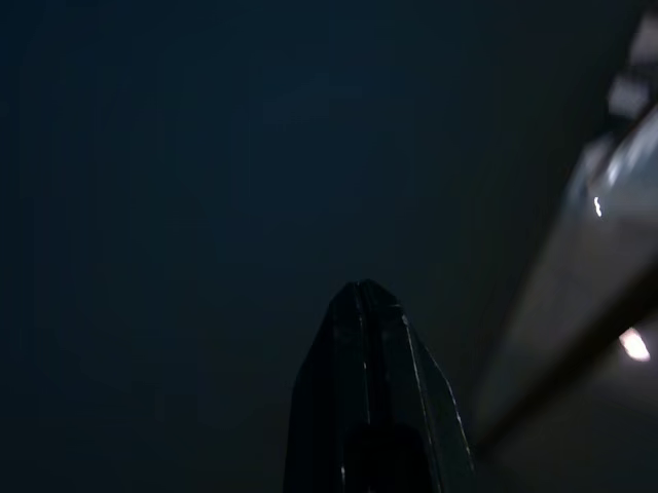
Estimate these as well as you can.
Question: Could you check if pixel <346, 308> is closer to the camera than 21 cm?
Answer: Yep

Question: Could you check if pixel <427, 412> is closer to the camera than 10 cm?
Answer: Yep

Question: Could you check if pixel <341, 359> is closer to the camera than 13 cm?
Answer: Yep

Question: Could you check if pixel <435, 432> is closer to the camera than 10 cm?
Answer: Yep

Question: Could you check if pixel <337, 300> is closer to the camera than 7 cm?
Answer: Nope

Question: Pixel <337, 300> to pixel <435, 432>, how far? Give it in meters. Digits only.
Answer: 0.036

